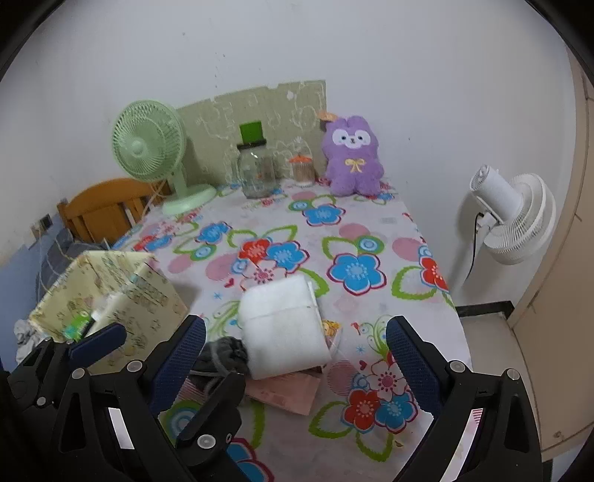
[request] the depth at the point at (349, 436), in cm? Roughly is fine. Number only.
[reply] 14
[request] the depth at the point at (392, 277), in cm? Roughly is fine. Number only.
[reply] 28
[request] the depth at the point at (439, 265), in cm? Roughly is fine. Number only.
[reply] 75
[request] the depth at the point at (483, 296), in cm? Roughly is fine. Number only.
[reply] 84
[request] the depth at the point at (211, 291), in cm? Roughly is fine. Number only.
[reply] 30
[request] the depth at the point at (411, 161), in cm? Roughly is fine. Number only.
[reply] 56
